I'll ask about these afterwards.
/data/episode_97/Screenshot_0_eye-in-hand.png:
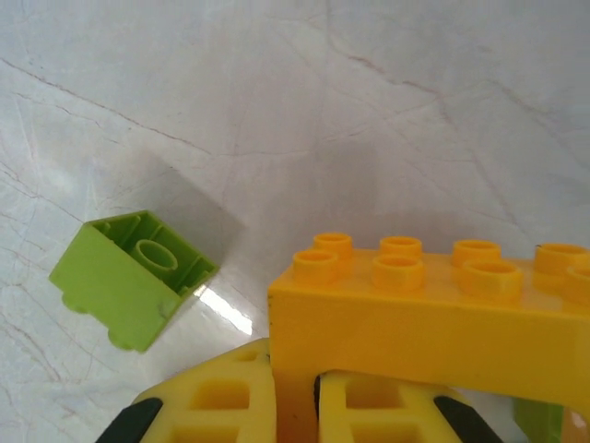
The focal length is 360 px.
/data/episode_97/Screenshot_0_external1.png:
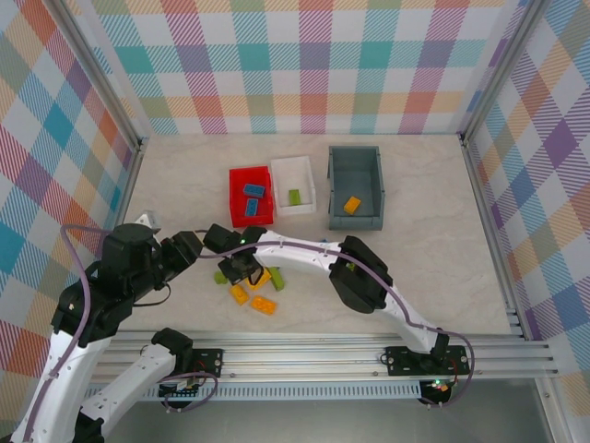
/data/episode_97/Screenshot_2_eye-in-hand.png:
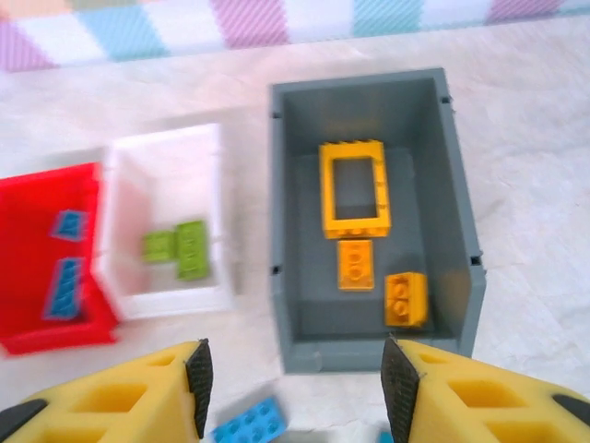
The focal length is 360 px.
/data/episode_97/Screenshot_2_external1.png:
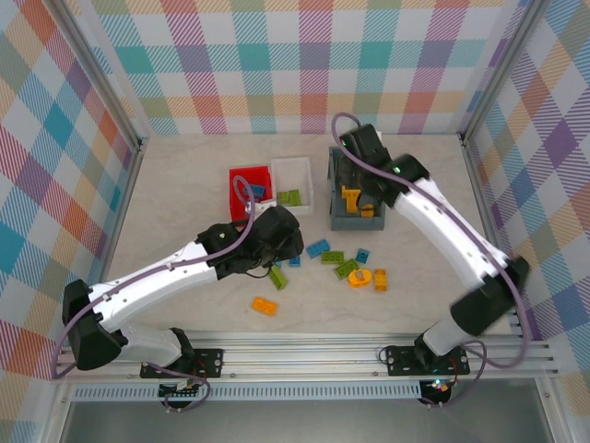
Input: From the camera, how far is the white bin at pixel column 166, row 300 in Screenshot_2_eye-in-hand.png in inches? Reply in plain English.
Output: It's 13.7 in away.
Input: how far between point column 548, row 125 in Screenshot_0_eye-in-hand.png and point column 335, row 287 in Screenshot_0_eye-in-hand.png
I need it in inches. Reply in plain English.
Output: About 3.3 in apart.
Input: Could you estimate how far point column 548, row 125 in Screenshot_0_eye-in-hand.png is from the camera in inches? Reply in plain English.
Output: I'd estimate 4.1 in.
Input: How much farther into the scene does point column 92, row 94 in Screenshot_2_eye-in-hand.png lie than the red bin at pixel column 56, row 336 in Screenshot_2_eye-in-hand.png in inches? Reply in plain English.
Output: Looks like 6.2 in.
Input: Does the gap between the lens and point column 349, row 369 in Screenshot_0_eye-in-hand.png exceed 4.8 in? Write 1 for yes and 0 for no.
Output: 0
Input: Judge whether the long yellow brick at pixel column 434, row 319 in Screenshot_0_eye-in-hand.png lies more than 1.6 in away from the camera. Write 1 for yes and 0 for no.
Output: 1
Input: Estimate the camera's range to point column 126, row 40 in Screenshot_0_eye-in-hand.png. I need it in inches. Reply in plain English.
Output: Its depth is about 4.4 in.
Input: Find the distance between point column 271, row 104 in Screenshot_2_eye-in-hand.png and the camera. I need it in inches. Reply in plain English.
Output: The depth is 12.6 in.
